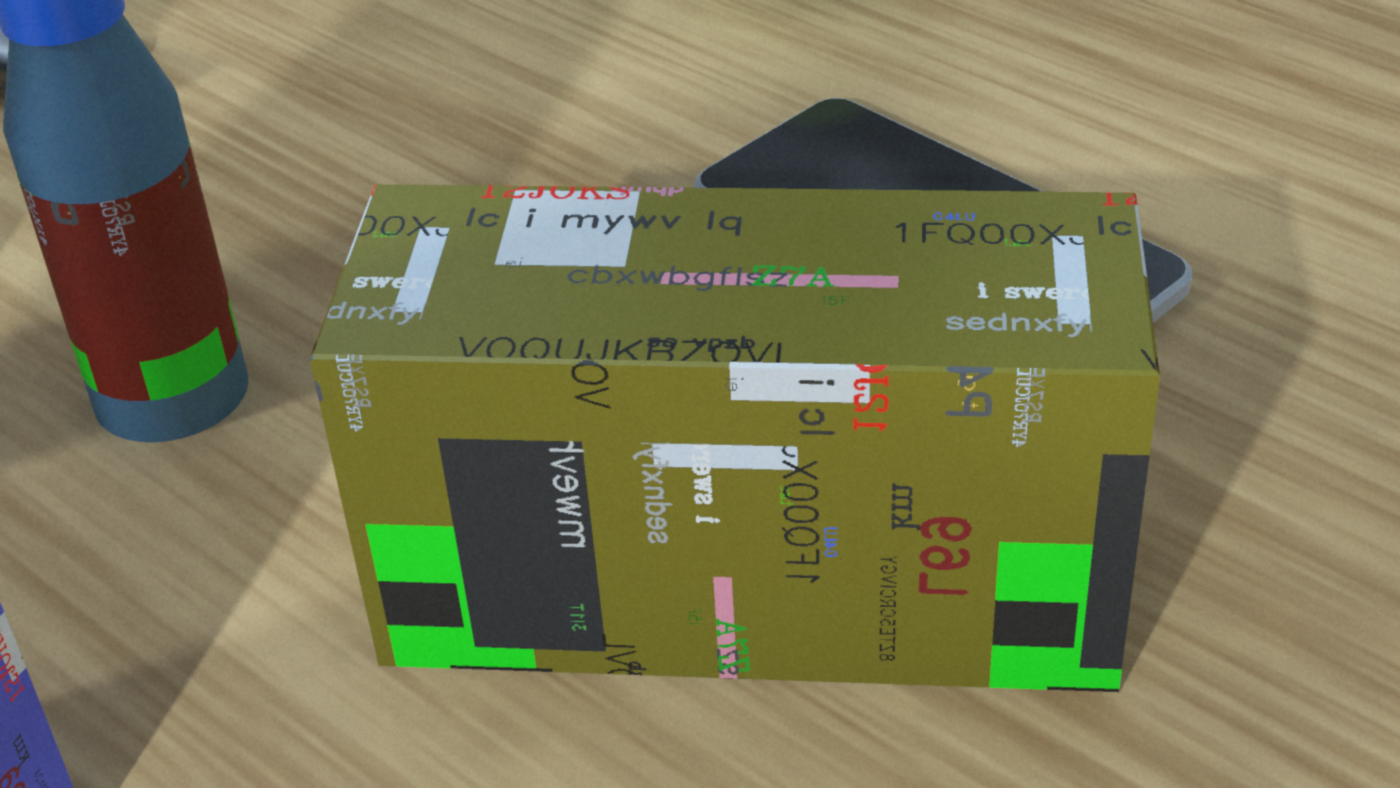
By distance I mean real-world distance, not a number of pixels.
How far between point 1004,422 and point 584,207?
11.0 centimetres

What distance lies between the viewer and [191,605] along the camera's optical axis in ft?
1.64

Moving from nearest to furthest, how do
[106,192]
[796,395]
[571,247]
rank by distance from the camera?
[796,395], [571,247], [106,192]

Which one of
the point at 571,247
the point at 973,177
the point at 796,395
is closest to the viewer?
the point at 796,395

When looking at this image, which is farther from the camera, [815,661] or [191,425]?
[191,425]

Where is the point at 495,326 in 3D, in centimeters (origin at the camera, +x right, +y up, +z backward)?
(-4.3, 1.4, -42.4)

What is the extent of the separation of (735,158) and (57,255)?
0.700 ft

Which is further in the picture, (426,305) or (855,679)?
(855,679)

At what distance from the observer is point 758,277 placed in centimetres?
43.2

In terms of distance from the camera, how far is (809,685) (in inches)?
18.55

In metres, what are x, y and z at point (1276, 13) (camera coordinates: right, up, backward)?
(0.200, 0.132, -0.695)

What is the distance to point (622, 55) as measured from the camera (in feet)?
2.28

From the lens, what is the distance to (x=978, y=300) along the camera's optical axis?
42.3 cm

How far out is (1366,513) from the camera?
1.659 feet

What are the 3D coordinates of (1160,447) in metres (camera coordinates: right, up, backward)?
(0.122, -0.014, -0.528)

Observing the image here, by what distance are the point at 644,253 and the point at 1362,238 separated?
0.850ft

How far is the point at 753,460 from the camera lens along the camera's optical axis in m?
0.43

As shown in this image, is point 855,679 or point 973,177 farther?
point 973,177

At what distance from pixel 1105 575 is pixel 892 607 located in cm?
4.8

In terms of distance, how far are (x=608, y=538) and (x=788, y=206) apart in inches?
3.35

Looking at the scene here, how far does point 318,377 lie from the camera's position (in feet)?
1.39

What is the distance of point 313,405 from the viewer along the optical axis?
1.831 feet

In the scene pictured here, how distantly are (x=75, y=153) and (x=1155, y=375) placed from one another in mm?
265
